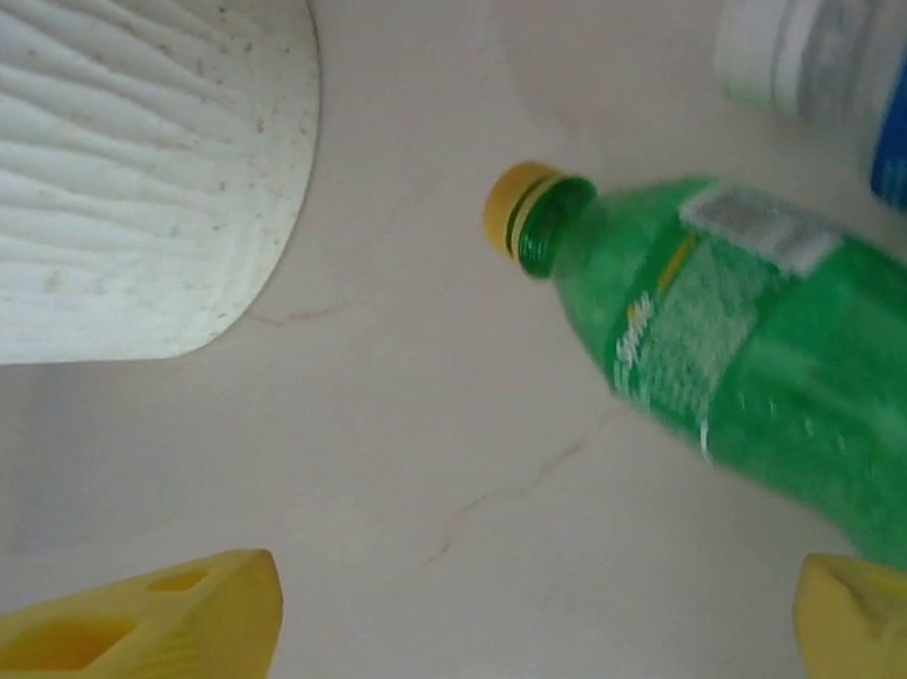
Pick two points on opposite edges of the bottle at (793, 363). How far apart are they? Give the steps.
True span ≈ 5.3 cm
Opposite edges: (744, 474), (849, 239)
Apparent span = √((849 - 744)² + (474 - 239)²) = 257 px
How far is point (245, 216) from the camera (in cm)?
26.1
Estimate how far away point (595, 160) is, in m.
0.214
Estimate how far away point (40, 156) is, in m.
0.193
